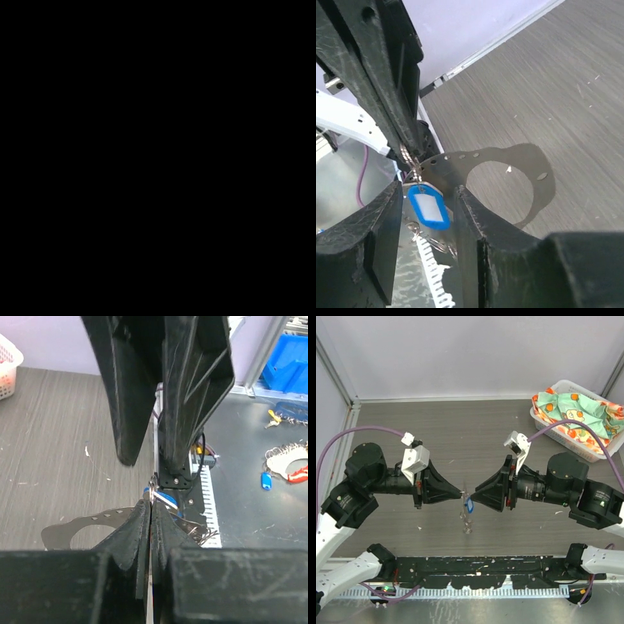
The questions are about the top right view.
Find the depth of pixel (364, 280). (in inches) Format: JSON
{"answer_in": 2.5}

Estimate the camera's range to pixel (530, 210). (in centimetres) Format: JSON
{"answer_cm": 49.4}

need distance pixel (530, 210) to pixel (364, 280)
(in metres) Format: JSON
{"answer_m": 0.452}

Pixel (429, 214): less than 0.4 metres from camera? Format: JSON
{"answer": true}

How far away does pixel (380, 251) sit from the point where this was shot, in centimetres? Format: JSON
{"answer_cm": 8.4}

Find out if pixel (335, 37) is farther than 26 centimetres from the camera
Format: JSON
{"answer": false}

